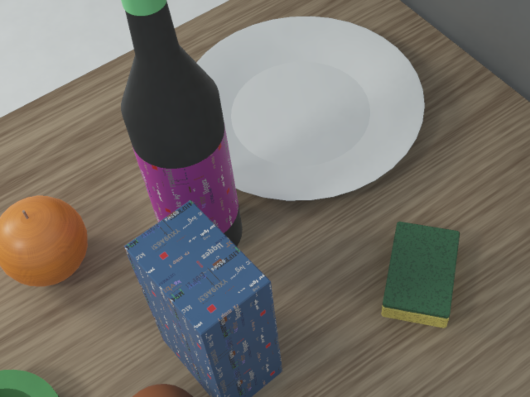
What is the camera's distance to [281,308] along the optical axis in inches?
26.94

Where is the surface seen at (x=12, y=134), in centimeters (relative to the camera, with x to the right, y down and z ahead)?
(-27.2, -6.9, 82.7)

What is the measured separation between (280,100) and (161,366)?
12.48 inches

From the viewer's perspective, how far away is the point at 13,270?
668 mm

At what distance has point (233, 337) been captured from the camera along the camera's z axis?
53.8 centimetres

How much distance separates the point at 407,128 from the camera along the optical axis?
77.0 centimetres

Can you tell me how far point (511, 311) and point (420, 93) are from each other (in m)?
0.247

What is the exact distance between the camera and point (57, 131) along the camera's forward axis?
0.825 metres

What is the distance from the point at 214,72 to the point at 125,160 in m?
0.139

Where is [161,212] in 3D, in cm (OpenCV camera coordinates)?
(-8.9, 1.2, 65.7)

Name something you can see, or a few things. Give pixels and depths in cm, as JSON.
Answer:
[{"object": "sponge", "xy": [421, 275], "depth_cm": 66.5}]

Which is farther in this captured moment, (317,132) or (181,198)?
(317,132)

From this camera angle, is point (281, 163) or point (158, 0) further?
point (281, 163)

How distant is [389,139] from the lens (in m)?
0.769

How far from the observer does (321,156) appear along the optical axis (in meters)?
0.775

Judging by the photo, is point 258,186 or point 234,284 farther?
point 258,186

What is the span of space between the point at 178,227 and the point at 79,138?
311 mm

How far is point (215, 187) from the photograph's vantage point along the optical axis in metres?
0.631
